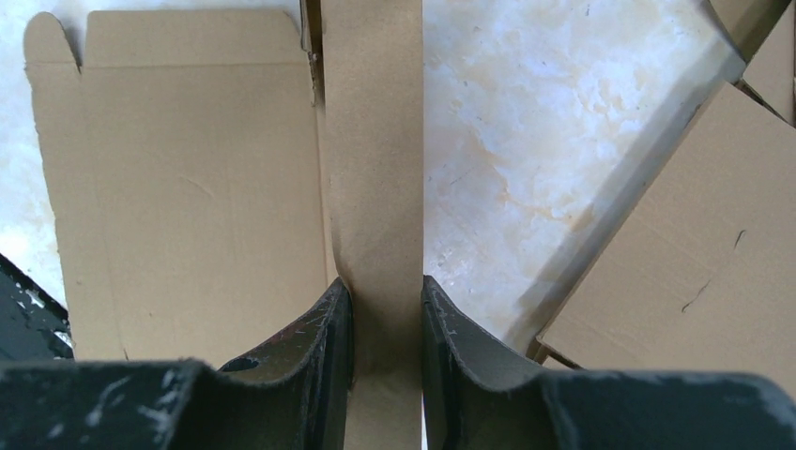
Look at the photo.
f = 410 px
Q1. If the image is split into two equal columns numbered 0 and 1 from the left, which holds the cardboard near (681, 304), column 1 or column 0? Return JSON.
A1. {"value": "column 1"}

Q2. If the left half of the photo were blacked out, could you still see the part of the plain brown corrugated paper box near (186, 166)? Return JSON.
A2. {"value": "no"}

